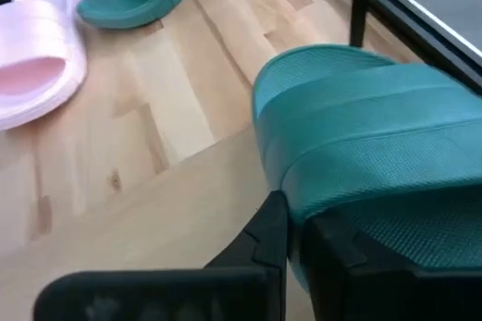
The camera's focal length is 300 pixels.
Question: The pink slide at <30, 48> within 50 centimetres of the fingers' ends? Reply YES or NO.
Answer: YES

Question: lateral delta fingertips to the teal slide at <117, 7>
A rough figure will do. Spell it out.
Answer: left eighteen centimetres

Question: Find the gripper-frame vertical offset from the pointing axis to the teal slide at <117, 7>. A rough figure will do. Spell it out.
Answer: up nine centimetres

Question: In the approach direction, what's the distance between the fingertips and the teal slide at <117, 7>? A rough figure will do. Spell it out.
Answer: twenty-eight centimetres

